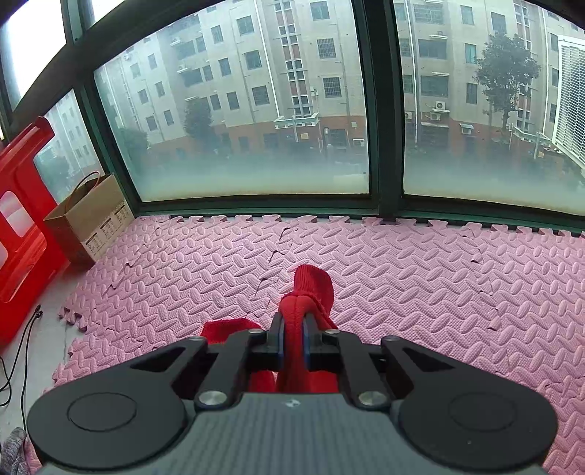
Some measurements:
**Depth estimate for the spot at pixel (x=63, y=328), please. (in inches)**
~14in

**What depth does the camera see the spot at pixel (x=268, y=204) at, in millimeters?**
~499mm

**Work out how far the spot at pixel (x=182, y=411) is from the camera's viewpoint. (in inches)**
~2in

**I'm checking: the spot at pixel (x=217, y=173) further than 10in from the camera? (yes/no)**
Yes

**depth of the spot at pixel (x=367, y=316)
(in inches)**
~11in

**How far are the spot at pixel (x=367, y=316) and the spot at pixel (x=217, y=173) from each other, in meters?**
~0.40m

